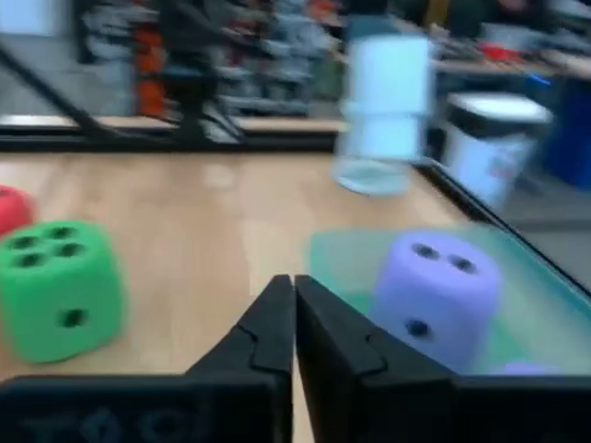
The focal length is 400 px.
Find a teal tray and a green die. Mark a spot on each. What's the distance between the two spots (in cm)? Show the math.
Teal tray: at (554, 331), depth ≈ 31.0 cm
Green die: at (54, 282), depth ≈ 26.2 cm
Difference in the image plane ≈ 36.9 cm
Depth difference = 31.0 - 26.2 = 4.8 cm
Distance = √(difference in the image plane² + depth difference²) = √(36.9² + 4.8²) = 37.2 cm
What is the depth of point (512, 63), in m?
2.040
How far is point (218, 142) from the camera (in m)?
0.636
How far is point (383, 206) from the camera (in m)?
0.526
